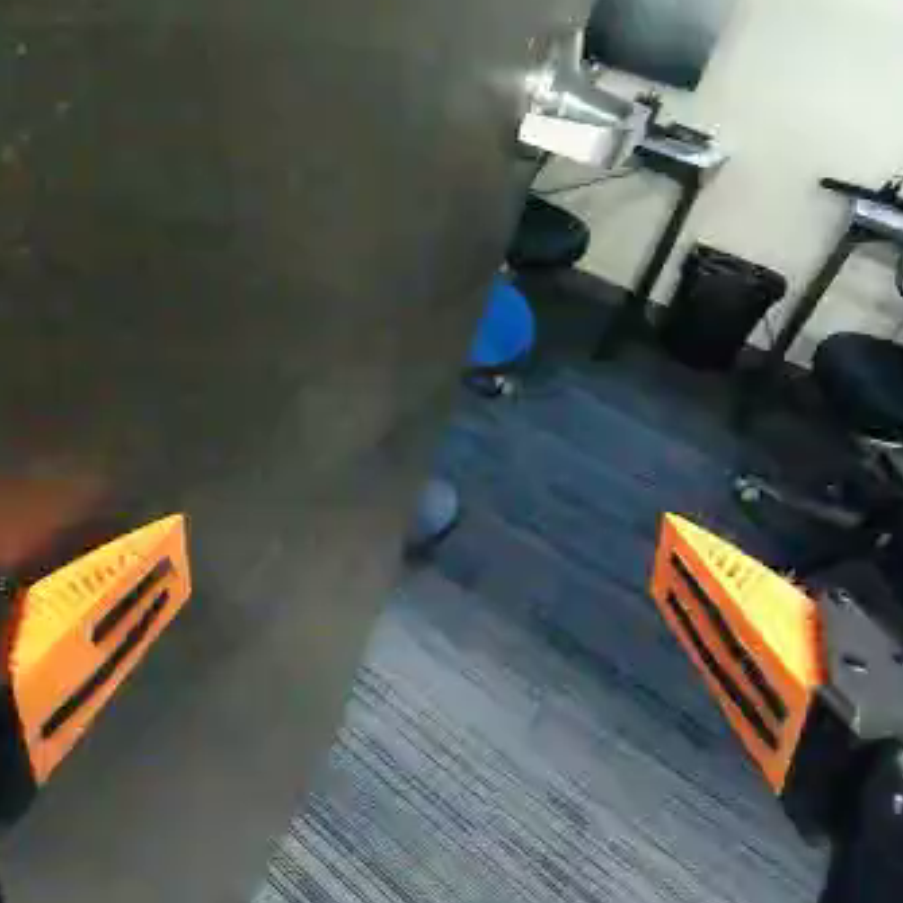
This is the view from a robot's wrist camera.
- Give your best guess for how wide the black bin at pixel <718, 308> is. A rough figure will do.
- About 12in.
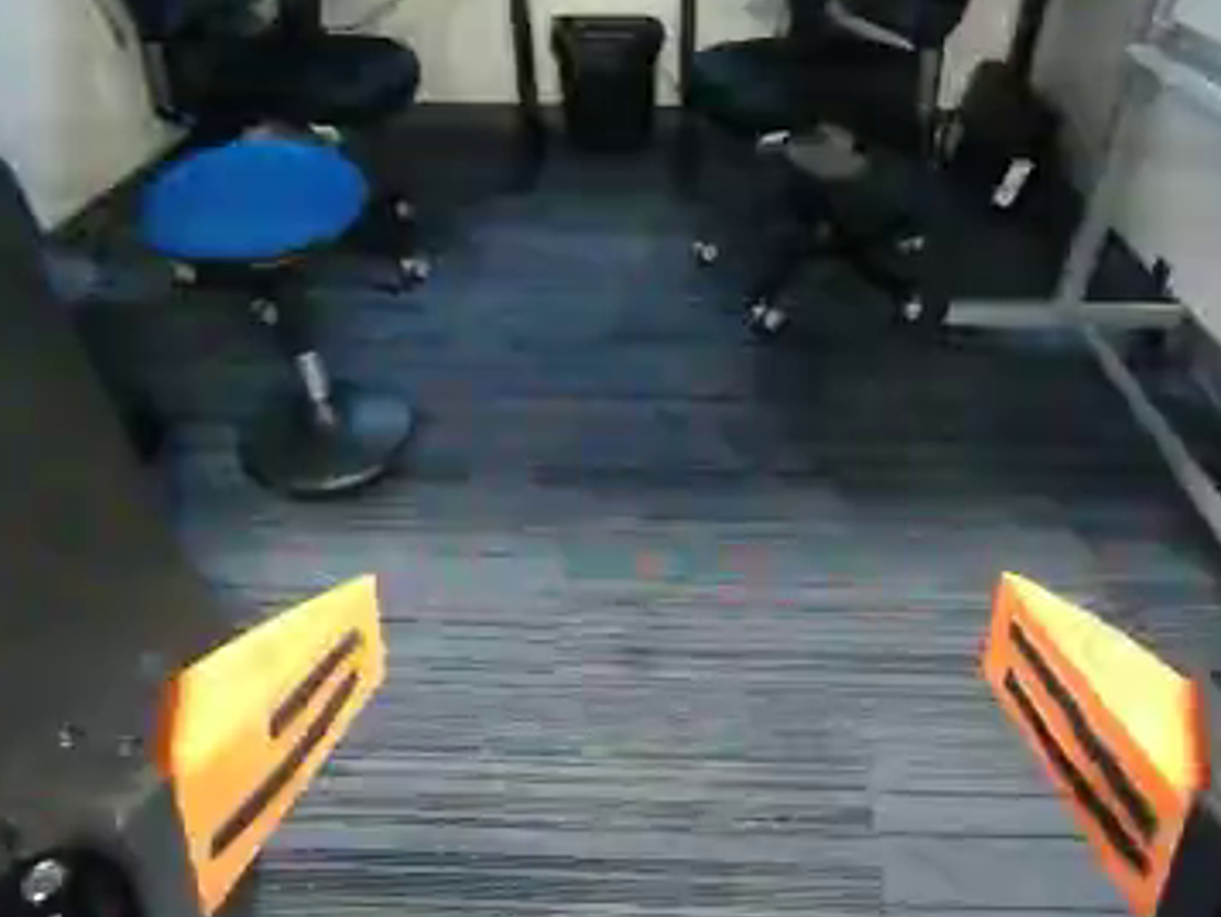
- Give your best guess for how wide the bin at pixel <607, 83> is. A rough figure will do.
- About 12in.
